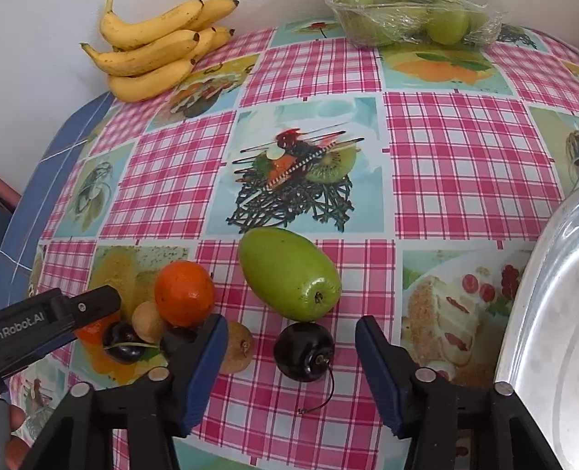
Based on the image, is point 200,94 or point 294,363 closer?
point 294,363

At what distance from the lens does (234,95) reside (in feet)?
0.810

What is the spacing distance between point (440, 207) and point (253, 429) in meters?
0.158

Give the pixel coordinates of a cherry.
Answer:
[124,346]

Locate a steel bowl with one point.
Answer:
[558,289]

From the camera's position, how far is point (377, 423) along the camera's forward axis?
0.106 meters

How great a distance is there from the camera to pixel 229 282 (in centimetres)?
16.2

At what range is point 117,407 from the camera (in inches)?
2.33

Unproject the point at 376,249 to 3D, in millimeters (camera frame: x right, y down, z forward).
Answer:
(46, 8, 145)

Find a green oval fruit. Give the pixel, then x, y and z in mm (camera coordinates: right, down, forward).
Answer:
(288, 272), at (0, 16, 119)

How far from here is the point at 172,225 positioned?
19.6 centimetres

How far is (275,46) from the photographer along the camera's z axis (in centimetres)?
28.4

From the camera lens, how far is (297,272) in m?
0.118

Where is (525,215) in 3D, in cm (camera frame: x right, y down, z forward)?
(14.0, -1.3, 12.4)

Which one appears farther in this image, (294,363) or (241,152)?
(241,152)

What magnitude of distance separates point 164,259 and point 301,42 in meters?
0.277

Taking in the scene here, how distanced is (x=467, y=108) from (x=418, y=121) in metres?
0.047

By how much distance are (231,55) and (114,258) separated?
0.281 metres

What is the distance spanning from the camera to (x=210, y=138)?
0.742 feet

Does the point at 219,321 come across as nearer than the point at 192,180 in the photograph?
Yes
